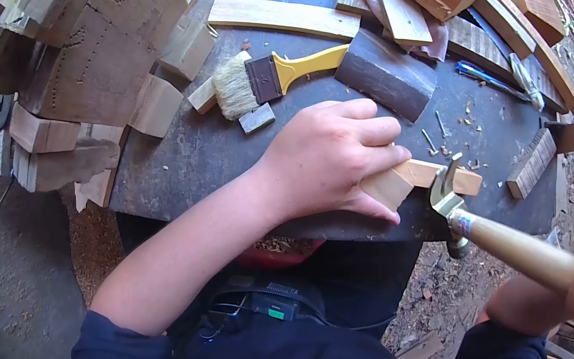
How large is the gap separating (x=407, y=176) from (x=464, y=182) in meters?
0.067

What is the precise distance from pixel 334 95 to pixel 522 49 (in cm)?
26.5

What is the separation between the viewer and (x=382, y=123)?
197 mm

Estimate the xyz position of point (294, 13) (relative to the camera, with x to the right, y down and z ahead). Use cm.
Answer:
(0.1, -17.4, 24.3)

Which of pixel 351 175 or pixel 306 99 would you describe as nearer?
pixel 351 175

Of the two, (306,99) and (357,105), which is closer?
(357,105)

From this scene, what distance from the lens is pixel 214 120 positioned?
0.259m

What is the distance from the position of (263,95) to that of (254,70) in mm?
27

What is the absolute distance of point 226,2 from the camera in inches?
9.52

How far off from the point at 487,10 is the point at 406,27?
156 mm

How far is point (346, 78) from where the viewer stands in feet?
0.817

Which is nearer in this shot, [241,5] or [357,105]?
[357,105]

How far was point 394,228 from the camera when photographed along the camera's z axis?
0.263 metres

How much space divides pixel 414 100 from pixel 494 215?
0.184 metres

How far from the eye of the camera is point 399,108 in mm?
249

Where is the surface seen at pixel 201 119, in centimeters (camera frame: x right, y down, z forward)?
(-8.8, -5.8, 25.7)

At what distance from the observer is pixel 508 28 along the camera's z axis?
21.1 cm

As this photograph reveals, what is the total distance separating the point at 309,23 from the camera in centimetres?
24.3

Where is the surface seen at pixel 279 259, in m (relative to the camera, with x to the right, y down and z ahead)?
(-0.018, 0.157, 0.512)

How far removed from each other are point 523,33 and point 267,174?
0.367 metres

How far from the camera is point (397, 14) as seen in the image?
21.0cm
